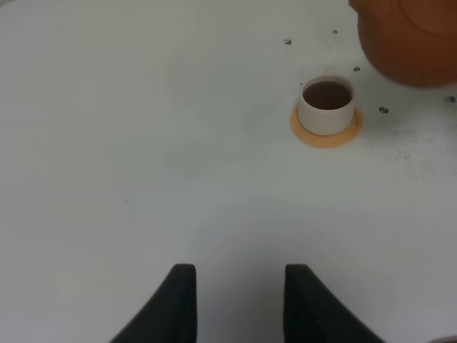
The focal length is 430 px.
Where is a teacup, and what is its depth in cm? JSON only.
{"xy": [326, 106], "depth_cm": 44.2}
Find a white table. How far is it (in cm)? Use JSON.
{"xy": [143, 143], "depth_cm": 46.0}
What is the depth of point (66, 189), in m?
0.432
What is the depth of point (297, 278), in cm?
11.4
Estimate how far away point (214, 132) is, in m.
0.459
